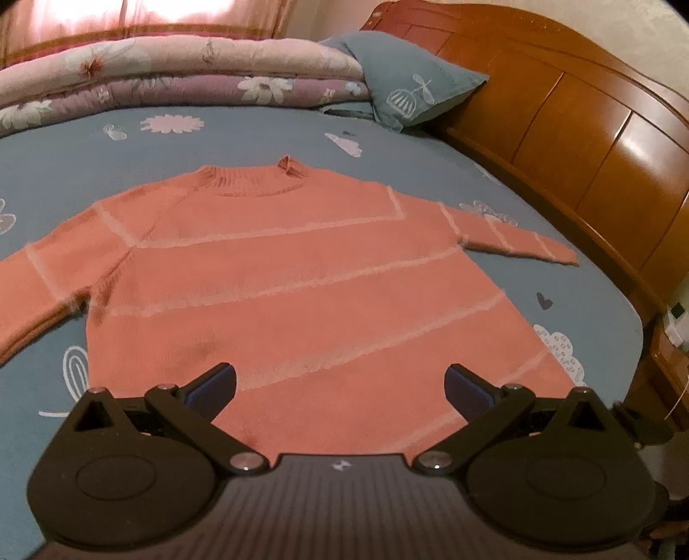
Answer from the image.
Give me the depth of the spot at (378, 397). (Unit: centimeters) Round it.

24 centimeters or so.

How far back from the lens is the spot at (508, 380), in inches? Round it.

About 12 inches from the camera.

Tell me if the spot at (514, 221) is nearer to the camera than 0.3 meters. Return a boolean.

False

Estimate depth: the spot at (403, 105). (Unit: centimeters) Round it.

Maybe 88 centimeters.

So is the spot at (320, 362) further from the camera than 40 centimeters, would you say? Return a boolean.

False

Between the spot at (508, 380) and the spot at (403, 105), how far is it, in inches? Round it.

It comes to 35 inches.

